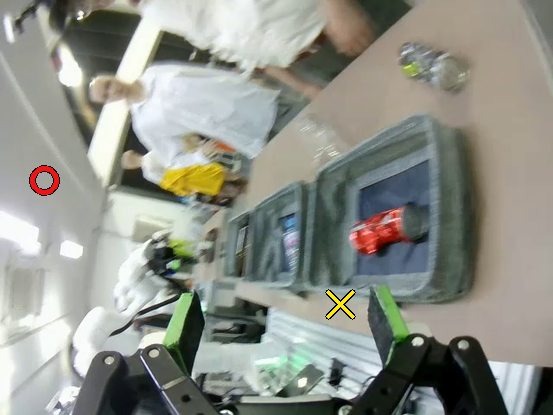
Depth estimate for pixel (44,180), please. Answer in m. 2.70 m
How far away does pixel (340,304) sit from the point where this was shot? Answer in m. 0.57 m
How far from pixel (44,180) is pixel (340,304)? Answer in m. 3.41 m
